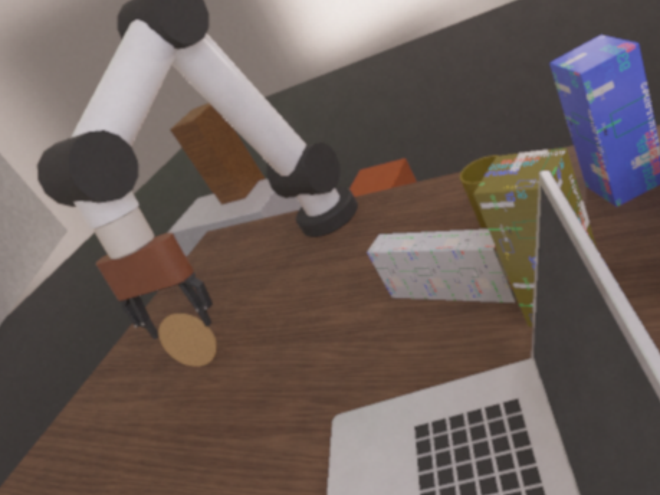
Checking: how far is the coaster at (187, 340) from my camera right now? Answer in cm. Answer in JSON.
=> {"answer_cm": 84}
Along the viewing direction, how far away is the box at (442, 266)? Answer in cm. Answer in JSON.
=> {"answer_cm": 70}
distance from camera to the spot at pixel (200, 210)? Answer in cm. Answer in JSON.
=> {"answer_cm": 291}
